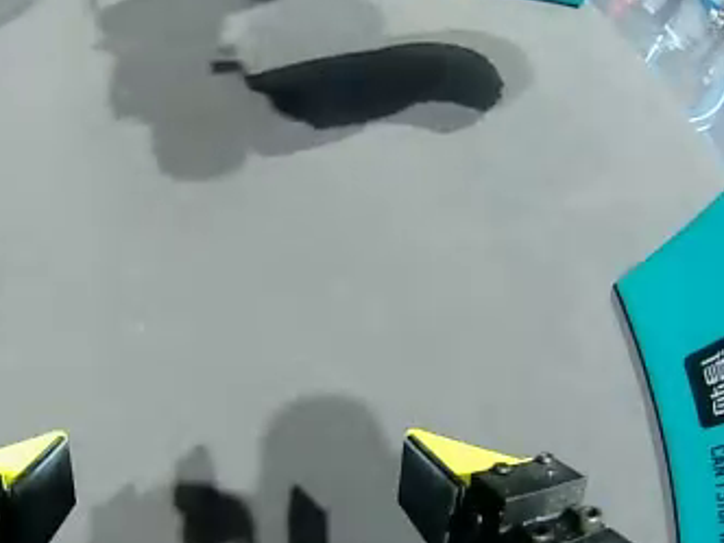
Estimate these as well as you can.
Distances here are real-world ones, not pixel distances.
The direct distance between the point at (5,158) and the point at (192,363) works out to 9.2 inches.
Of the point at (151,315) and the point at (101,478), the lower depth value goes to the point at (101,478).
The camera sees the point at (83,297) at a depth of 9.8 inches.
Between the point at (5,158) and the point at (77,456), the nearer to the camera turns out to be the point at (77,456).
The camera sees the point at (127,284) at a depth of 10.2 inches.
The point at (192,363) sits 9.8 inches from the camera.
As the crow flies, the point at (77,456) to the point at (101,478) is 0.8 inches.
